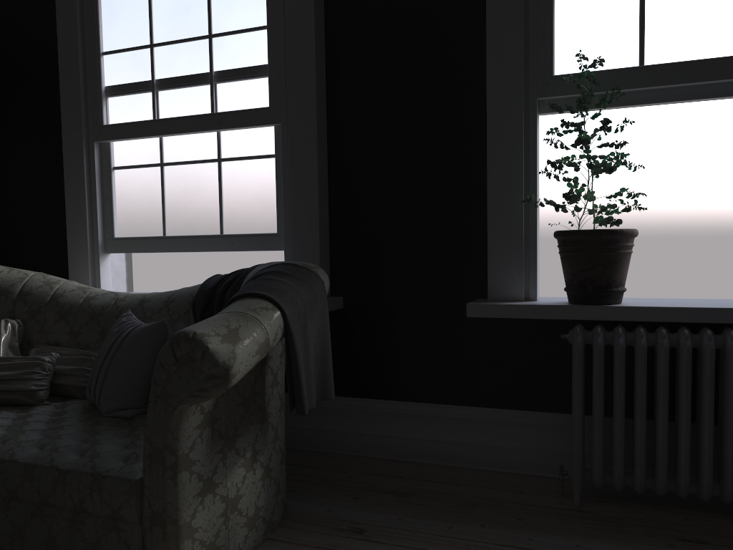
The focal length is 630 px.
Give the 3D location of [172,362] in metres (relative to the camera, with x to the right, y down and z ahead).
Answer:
(-0.62, 0.24, 2.04)

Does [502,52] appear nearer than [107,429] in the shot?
No

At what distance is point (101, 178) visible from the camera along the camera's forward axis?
13.6 ft

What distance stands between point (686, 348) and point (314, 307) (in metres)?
1.57

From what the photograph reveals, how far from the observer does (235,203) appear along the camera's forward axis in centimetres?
383

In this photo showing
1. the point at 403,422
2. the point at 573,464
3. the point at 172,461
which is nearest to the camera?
the point at 172,461

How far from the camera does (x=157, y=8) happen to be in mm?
3877

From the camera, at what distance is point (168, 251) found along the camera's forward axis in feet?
13.1

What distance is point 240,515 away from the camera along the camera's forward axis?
240cm

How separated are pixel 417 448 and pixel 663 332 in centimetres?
145

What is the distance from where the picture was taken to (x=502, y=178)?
3.14 m

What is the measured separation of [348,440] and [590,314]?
156 centimetres

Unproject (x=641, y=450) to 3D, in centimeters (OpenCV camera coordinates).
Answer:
(119, 71, 276)

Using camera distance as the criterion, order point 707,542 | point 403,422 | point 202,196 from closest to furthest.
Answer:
1. point 707,542
2. point 403,422
3. point 202,196

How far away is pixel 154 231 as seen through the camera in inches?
160

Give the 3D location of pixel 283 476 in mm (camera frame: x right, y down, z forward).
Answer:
(-367, 831, 2792)

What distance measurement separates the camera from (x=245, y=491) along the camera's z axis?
2.44 m

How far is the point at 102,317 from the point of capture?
3.45 metres

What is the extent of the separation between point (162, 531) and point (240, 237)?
203cm

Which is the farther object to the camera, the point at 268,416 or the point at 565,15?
the point at 565,15

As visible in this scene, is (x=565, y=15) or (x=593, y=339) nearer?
(x=593, y=339)

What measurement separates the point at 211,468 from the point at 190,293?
126 centimetres

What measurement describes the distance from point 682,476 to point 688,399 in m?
0.33
